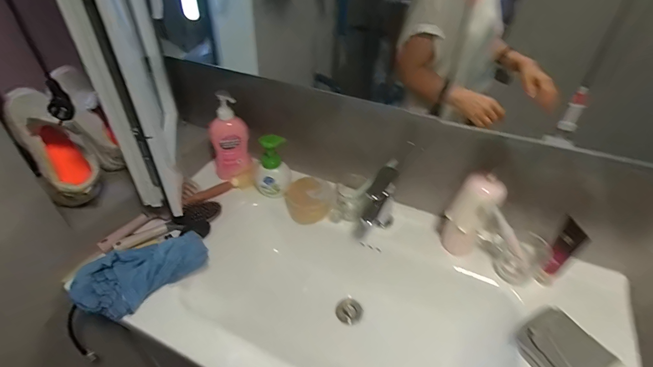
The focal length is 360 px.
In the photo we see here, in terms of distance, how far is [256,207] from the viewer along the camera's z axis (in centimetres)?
87.0

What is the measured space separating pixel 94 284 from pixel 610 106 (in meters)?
2.229

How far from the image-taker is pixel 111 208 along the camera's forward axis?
751mm

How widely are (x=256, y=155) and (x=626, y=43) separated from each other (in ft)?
6.051

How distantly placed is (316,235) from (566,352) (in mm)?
523

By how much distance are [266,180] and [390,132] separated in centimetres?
41.7

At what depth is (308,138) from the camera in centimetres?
94.6

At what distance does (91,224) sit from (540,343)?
34.45 inches

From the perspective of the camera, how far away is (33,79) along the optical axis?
0.754 metres

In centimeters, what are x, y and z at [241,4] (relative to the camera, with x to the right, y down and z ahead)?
(-18.0, -38.0, 76.7)

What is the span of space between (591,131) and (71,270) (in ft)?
7.383

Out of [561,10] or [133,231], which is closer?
[133,231]

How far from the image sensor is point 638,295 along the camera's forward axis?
1061mm

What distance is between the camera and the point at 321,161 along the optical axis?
3.412 ft

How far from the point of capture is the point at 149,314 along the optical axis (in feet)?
2.988

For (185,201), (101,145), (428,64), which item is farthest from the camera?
(428,64)

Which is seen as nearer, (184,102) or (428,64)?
(184,102)

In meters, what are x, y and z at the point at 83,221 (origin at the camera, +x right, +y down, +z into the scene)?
(-0.493, 0.078, 0.732)

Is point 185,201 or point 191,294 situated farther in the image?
point 185,201

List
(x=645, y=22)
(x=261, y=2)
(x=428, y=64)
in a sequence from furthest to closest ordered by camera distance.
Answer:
(x=645, y=22) → (x=261, y=2) → (x=428, y=64)

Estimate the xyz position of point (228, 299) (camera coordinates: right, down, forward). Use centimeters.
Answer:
(-21.5, 25.5, 79.1)

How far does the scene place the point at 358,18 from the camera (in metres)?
1.554

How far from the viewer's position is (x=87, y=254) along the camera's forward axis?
2.374 feet
